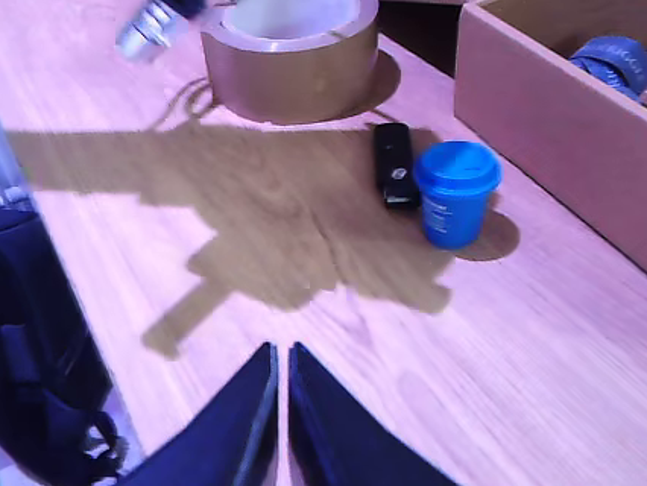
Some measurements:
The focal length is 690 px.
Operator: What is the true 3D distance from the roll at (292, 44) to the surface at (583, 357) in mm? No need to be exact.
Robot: It comes to 221 mm.
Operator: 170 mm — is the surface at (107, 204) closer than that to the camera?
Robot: Nope
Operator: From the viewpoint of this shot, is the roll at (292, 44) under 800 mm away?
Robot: Yep
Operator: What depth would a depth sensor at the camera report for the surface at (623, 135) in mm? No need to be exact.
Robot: The depth is 292 mm.
